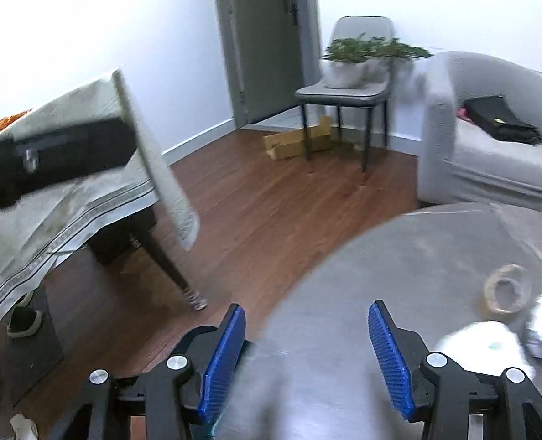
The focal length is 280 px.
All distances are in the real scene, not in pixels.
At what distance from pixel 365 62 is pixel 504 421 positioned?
146.2 cm

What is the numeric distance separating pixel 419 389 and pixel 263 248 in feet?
3.239

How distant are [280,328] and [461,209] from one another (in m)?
0.229

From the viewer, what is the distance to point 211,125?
2.126 metres

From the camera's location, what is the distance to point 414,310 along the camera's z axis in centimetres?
17.6

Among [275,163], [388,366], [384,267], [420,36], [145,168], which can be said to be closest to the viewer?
[388,366]

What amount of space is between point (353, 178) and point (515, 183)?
2.596 ft

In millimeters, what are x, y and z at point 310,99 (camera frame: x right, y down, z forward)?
(171, -563, 1213)

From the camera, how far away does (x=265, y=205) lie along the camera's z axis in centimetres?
127.2

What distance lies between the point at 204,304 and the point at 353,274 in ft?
2.425

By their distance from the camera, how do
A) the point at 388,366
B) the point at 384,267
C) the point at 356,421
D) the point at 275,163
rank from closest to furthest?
1. the point at 388,366
2. the point at 356,421
3. the point at 384,267
4. the point at 275,163

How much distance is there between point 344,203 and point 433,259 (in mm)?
999

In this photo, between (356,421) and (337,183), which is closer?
(356,421)

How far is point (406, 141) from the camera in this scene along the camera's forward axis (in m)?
1.467

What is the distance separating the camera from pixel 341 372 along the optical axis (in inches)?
5.99

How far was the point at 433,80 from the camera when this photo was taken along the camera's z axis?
2.420 ft

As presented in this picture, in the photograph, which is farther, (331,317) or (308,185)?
(308,185)

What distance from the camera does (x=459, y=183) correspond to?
0.802 metres

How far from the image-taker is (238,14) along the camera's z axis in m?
1.814

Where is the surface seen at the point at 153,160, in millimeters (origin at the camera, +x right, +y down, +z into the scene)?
(-242, -121, 529)

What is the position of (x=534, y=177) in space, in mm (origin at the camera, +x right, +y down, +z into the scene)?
(874, -162, 618)

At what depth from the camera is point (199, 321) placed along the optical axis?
822mm
